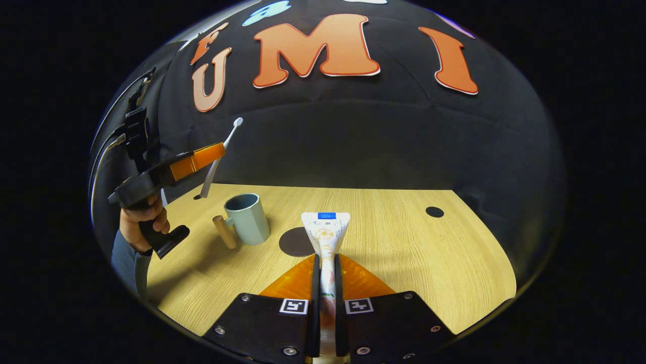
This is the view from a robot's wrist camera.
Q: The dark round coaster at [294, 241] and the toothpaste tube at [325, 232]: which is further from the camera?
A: It's the dark round coaster.
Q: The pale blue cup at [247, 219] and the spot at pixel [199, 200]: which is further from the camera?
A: It's the spot at pixel [199, 200].
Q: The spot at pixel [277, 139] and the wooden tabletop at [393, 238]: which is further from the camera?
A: It's the spot at pixel [277, 139].
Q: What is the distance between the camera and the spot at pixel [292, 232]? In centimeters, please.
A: Roughly 32.5 centimeters from the viewpoint.
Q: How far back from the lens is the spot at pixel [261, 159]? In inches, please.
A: I'd say 20.2 inches.
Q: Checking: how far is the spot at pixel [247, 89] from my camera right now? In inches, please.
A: Estimated at 14.4 inches.
